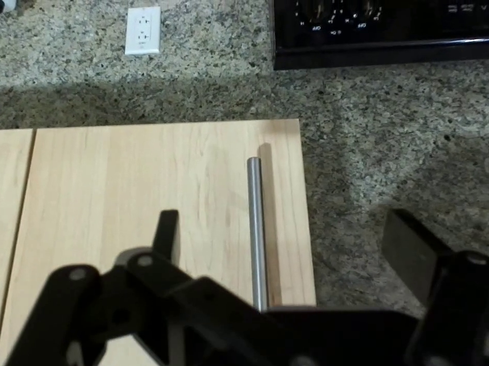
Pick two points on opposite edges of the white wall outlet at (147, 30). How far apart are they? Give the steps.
Real size ≈ 7.0 cm
Endpoints: (126, 30), (160, 30)
Apparent size = 160 - 126 = 34 px
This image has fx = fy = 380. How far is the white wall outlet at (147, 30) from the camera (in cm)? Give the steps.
Distance from the camera = focal length · real size / apparent size = 380 · 7.0 / 34 = 78.2 cm
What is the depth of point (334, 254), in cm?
60.7
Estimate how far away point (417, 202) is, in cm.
62.2
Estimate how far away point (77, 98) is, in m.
0.731
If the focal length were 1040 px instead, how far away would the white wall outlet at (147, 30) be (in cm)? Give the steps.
Distance from the camera = focal length · real size / apparent size = 1040 · 7.0 / 34 = 214.1 cm
